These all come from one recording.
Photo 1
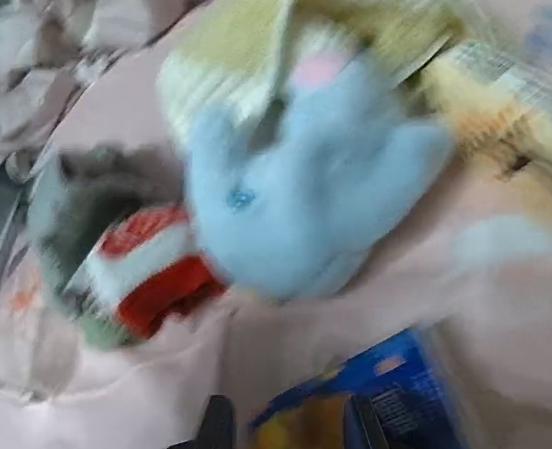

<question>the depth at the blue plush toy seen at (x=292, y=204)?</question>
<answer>14.5 cm</answer>
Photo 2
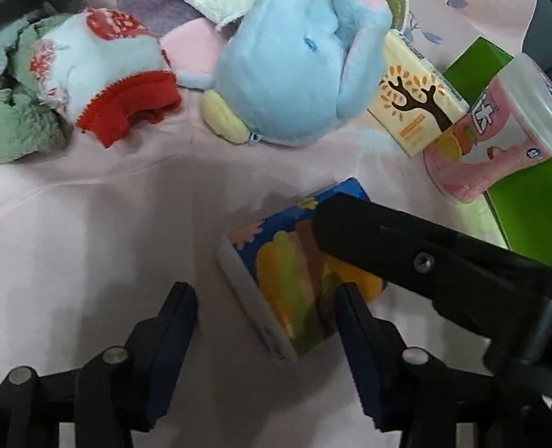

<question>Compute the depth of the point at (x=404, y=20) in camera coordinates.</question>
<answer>18.7 cm</answer>
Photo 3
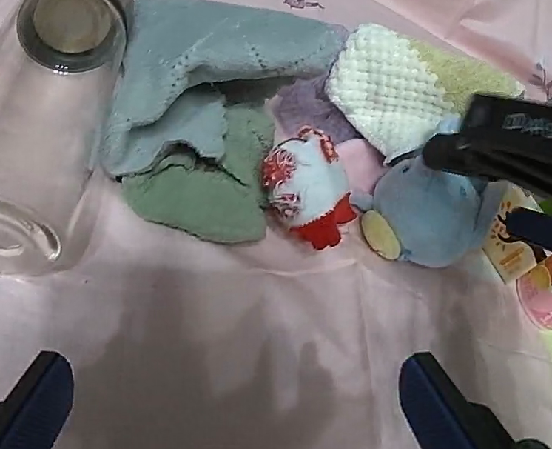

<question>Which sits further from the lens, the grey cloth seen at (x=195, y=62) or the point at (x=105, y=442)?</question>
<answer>the grey cloth seen at (x=195, y=62)</answer>
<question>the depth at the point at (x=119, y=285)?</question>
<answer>18.2 cm</answer>
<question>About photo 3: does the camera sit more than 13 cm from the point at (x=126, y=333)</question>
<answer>yes</answer>
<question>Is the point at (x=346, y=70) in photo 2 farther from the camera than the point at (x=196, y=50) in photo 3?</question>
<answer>no</answer>
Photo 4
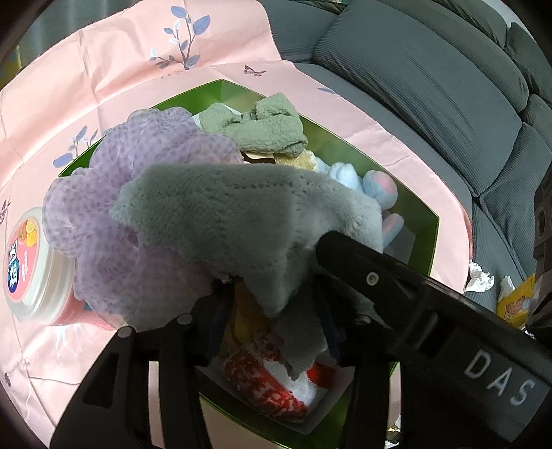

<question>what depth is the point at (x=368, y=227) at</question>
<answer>8.6 cm</answer>
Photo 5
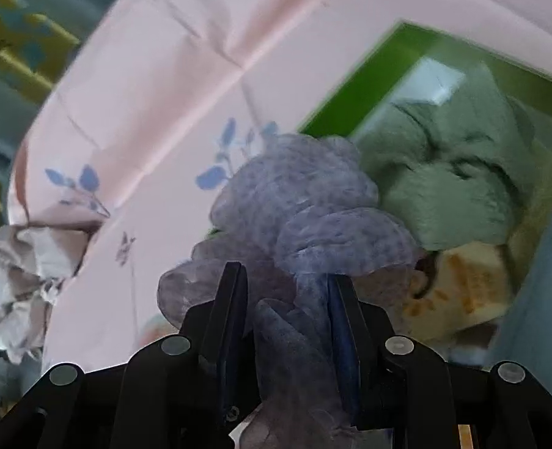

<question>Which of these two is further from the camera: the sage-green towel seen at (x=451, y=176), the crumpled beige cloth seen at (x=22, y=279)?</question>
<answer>the crumpled beige cloth</answer>
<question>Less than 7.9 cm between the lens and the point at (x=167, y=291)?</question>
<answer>no</answer>
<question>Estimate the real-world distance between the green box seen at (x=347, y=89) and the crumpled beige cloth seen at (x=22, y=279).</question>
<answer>70.2 cm</answer>
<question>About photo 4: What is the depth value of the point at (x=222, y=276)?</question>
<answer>9.4 cm</answer>
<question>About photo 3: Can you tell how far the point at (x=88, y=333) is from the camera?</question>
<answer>16.4 cm</answer>
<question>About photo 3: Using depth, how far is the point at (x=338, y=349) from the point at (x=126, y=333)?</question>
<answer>10.1 cm</answer>
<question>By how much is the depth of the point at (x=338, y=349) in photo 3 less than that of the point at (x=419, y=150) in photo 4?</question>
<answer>17.2 cm</answer>
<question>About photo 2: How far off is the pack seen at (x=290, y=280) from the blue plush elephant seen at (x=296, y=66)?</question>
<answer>8.1 cm</answer>
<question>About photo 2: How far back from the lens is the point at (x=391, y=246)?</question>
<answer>8.3 cm</answer>
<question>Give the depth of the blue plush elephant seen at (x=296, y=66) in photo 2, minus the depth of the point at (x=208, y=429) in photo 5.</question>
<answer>5.1 cm</answer>
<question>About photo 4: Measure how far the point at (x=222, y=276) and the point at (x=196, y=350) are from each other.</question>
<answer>3.9 cm</answer>
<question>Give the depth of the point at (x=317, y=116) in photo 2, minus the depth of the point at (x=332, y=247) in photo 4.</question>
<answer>5.5 cm</answer>
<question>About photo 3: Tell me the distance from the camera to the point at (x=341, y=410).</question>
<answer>19.5 cm</answer>
